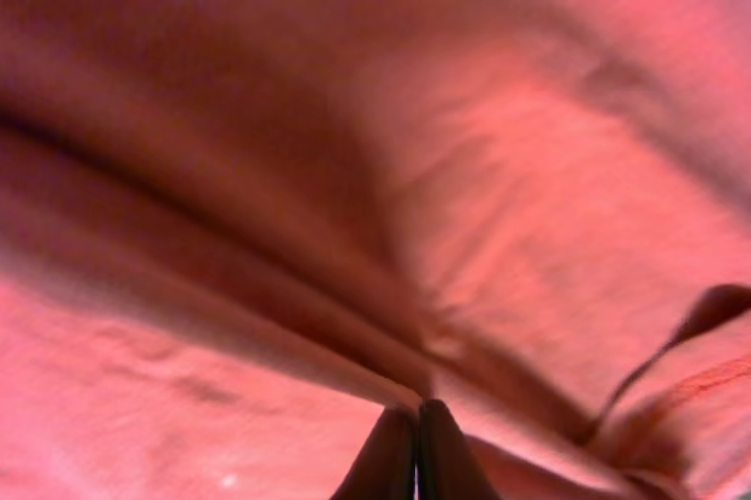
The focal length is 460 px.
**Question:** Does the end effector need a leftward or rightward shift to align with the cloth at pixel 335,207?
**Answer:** left

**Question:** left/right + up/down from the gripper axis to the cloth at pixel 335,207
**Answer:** 1.6 centimeters left, 4.1 centimeters up

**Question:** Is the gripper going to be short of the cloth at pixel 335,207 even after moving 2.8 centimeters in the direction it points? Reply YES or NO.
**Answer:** NO

